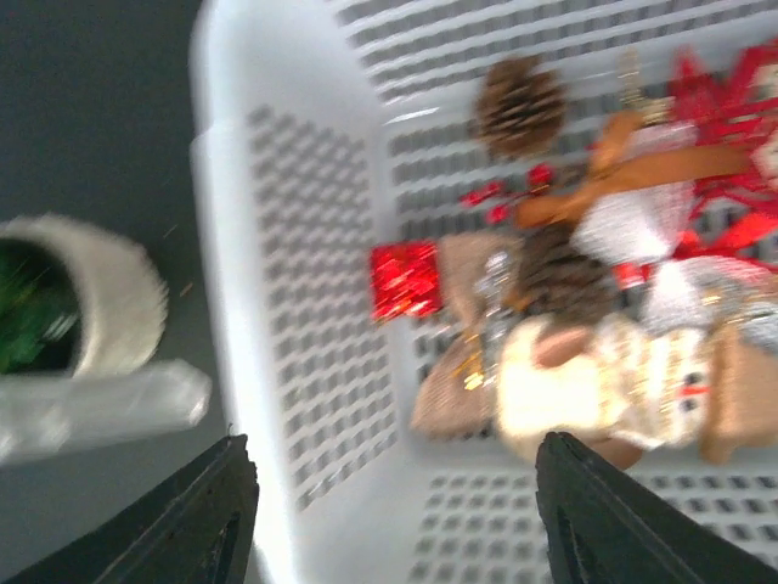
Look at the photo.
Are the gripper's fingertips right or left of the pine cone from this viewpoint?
Left
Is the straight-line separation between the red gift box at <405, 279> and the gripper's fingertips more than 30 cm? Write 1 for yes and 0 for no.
0
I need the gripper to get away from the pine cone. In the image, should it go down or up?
Down
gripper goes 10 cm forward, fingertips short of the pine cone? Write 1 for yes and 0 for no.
1
